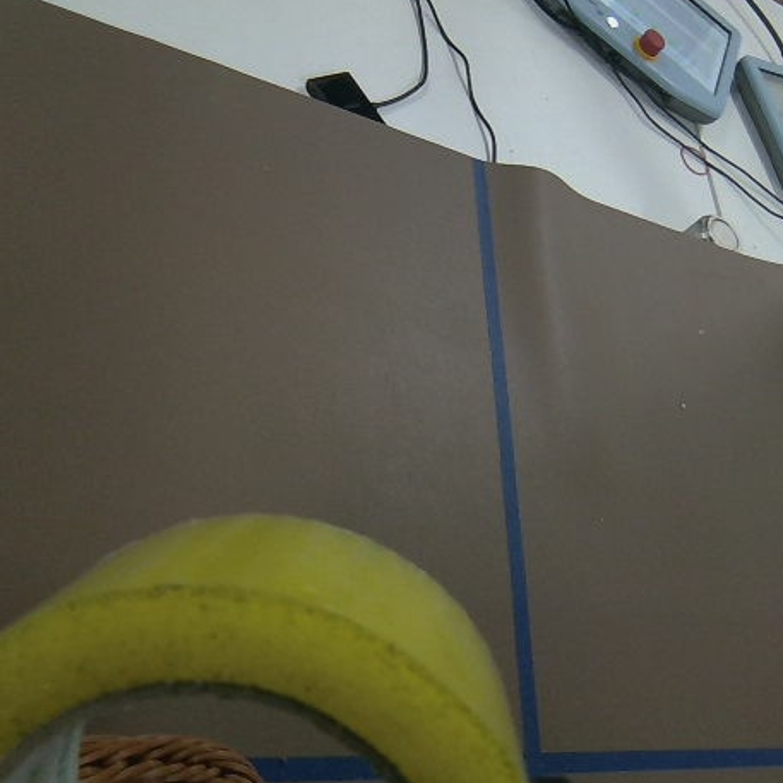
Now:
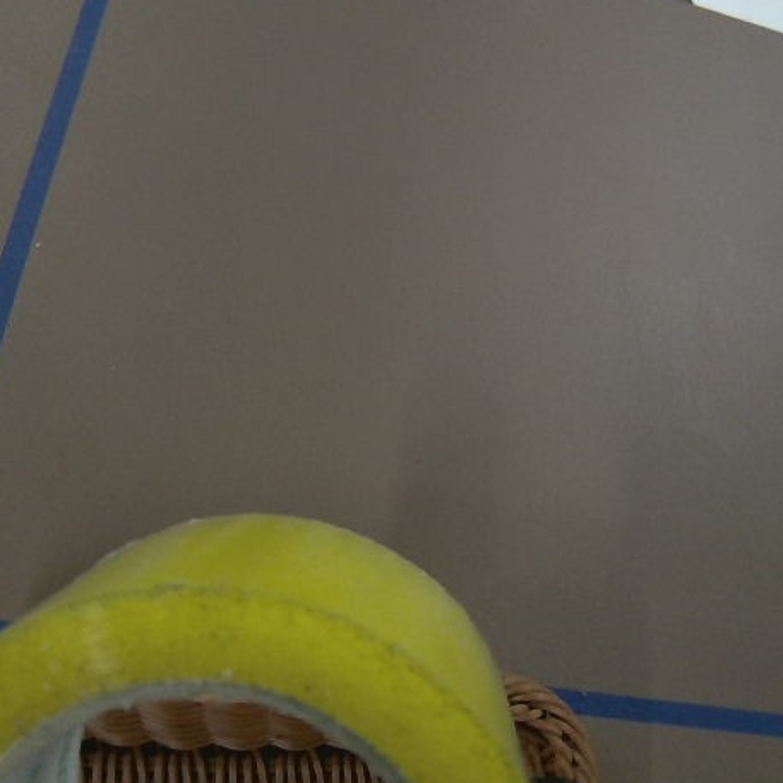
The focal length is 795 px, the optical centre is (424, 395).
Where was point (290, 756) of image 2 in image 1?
out of view
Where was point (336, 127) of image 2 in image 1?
[15, 209]
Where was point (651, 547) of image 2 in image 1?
hidden
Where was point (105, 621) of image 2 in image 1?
moved
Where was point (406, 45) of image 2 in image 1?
[94, 136]
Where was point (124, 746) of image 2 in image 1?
out of view
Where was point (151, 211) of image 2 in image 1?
out of view
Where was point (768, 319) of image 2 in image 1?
[447, 391]
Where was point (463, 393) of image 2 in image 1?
[152, 468]
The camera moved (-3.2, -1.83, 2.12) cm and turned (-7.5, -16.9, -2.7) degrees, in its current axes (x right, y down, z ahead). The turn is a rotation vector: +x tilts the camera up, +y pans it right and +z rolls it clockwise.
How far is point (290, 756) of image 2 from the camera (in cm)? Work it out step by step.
Same point in image 1: out of view, so can't triangulate
Depth ≈ 29.8 cm
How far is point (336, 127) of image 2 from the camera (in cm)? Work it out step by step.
Same point in image 1: (15, 209)
Lens distortion: small
Without the rotation = (15, 209) rotated by (7.5, 16.9, 2.7) degrees = (280, 106)
Shift in x = 280 − 336 = -56 px
Pixels from centre = 280 − 424 = -144 px
Depth = (focal length × move right − pixels from centre × move ahead) / shift = (795 × (-3.2) − (-144) × 2.12) / (-56) = (-2544 − (-305.28)) / (-56) = -2238.72 / (-56) = 40.0 cm
